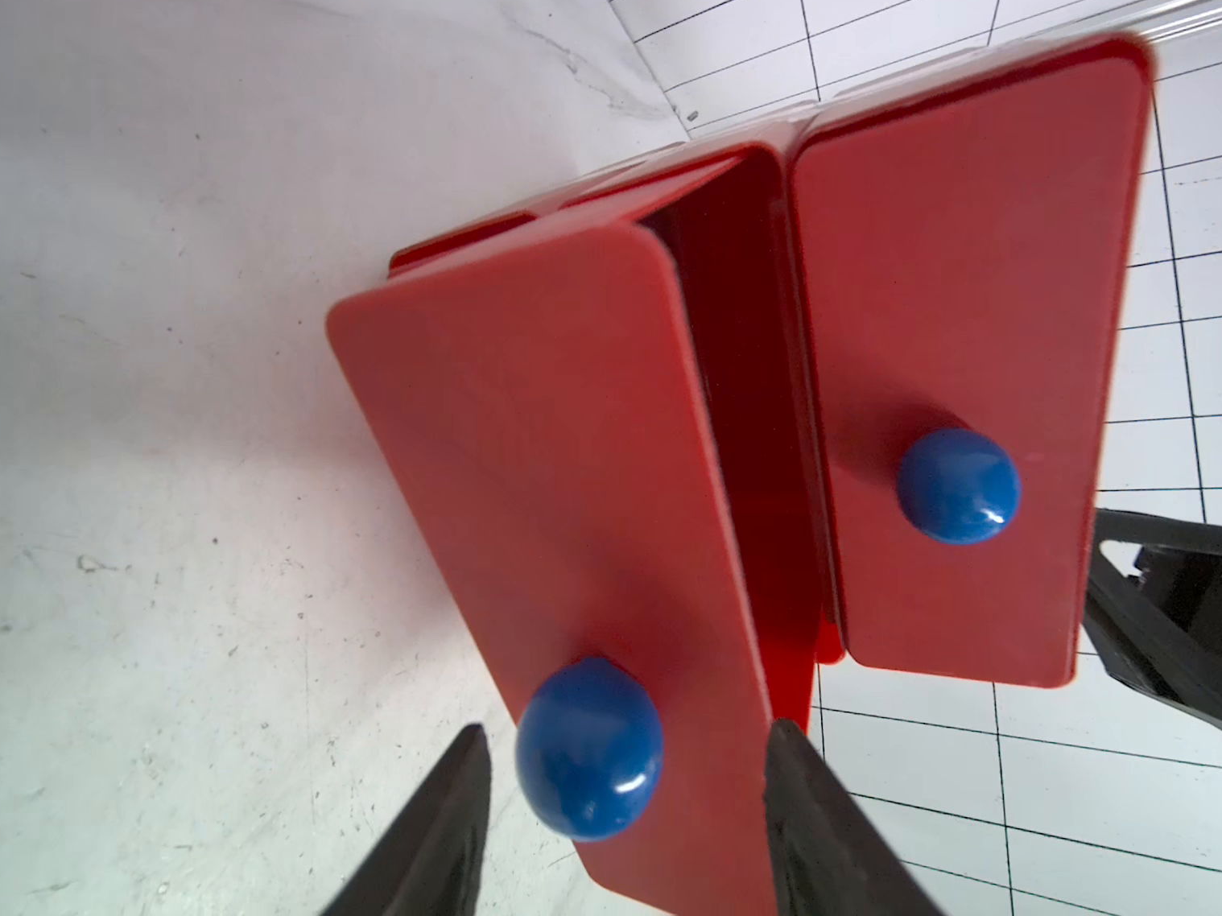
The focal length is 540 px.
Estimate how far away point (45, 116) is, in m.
0.12
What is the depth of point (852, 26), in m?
0.51
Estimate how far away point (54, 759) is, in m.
0.12
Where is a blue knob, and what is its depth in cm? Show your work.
Location: (588, 732)
Opposite edges: (525, 708), (653, 793)
Size in the image = sqrt((653 - 525)^2 + (793 - 708)^2) = 154 px
Real size ≈ 2.8 cm
Distance = focal length * real size / size in the image = 540 * 2.8 / 154 = 9.8 cm
